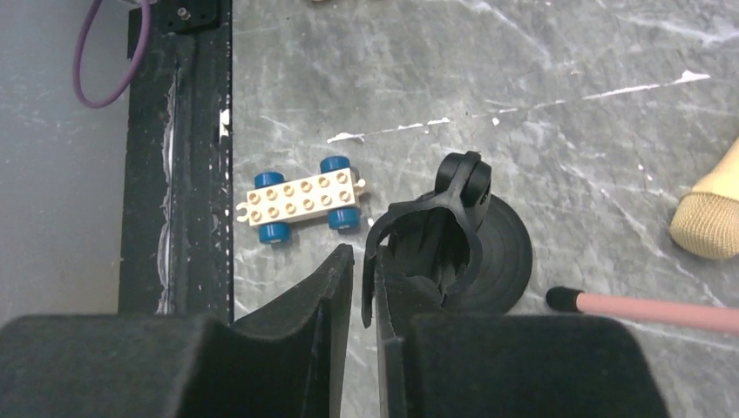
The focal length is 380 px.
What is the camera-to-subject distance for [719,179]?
25.9 centimetres

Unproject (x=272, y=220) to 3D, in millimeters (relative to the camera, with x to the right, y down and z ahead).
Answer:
(-89, 12, 325)

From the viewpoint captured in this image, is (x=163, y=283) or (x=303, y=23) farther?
(x=303, y=23)

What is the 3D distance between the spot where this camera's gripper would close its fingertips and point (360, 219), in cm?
19.1

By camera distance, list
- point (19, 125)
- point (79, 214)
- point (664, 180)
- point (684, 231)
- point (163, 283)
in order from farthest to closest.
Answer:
point (19, 125) → point (79, 214) → point (163, 283) → point (664, 180) → point (684, 231)

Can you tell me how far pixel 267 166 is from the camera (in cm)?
36.9

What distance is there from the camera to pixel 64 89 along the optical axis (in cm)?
43.5

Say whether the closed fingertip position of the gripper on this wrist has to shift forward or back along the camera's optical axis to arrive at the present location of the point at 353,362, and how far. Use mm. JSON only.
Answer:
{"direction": "forward", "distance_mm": 165}

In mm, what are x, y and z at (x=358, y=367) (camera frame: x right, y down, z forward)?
(-15, 133, 313)

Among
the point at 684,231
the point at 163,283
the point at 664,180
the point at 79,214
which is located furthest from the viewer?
the point at 79,214

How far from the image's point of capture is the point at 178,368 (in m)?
0.031

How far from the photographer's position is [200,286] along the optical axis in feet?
1.155

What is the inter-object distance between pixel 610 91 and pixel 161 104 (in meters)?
0.440

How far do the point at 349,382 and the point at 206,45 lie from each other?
1.236ft

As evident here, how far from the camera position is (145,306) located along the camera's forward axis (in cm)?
35.5

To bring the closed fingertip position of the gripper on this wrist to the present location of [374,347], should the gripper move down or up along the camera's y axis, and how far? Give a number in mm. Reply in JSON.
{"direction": "down", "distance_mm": 98}

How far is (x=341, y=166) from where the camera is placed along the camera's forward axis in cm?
32.8

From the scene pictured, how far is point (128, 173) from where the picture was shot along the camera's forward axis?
391mm

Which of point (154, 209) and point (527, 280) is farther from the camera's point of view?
point (154, 209)

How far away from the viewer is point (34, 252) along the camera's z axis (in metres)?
0.392

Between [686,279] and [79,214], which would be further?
[79,214]

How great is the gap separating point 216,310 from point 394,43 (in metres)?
0.305

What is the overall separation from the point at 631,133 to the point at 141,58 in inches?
19.71

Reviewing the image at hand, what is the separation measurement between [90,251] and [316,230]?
0.790 feet

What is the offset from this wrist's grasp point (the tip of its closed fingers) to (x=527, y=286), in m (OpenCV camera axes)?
(0.127, 0.045, 0.153)

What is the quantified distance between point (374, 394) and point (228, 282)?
16.4 cm

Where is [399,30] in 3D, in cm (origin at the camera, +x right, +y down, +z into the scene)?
(2.3, -17.6, 37.5)
